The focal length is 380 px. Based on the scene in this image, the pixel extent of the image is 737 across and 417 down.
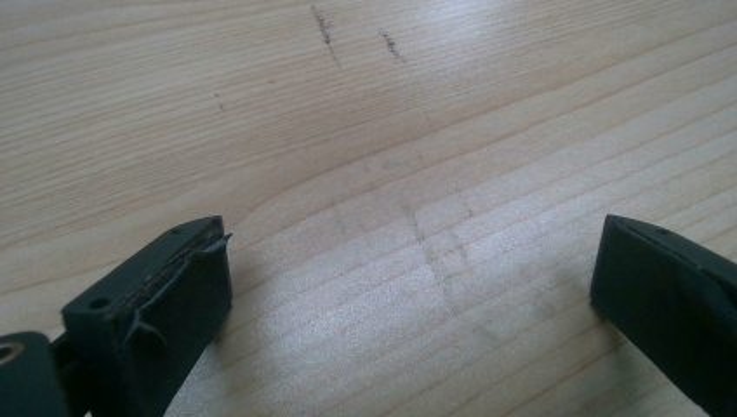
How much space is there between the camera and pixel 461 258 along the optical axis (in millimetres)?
102

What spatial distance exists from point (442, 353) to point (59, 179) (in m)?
0.12

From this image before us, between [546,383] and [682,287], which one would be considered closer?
[682,287]

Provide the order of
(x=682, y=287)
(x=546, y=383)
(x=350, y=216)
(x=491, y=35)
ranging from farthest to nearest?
1. (x=491, y=35)
2. (x=350, y=216)
3. (x=546, y=383)
4. (x=682, y=287)

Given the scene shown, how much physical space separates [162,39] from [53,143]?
0.176 ft

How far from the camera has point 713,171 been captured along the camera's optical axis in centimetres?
11.3

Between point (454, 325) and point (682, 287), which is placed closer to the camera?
point (682, 287)

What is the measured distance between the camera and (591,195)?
0.360 ft

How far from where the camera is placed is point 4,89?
13.3cm

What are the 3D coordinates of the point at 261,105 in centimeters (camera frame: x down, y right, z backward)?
(-3.5, -3.6, -12.7)

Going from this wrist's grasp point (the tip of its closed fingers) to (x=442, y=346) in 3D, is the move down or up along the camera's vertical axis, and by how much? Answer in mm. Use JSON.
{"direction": "down", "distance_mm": 26}

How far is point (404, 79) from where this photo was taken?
13.1cm

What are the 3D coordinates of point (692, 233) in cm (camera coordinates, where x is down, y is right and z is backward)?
(0.7, 9.0, -10.4)

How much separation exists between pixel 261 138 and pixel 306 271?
0.05 m

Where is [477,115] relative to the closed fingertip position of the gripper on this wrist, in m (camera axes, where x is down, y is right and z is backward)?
(-0.038, 0.026, -0.009)

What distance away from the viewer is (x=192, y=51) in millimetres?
139

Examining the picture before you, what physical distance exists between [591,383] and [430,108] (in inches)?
3.49

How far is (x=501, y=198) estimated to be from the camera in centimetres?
10.9

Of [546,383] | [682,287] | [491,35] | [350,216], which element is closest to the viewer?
[682,287]

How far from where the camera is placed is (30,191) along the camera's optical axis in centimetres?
11.5

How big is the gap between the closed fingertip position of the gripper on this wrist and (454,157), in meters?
0.03

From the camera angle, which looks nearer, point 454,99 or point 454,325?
point 454,325

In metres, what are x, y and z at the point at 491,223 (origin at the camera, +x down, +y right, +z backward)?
(0.004, 0.034, -0.106)

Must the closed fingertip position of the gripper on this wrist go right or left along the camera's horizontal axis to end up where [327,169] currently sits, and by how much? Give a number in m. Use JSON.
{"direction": "left", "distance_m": 0.022}

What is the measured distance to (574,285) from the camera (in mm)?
98

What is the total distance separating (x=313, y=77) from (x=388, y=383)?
100 millimetres
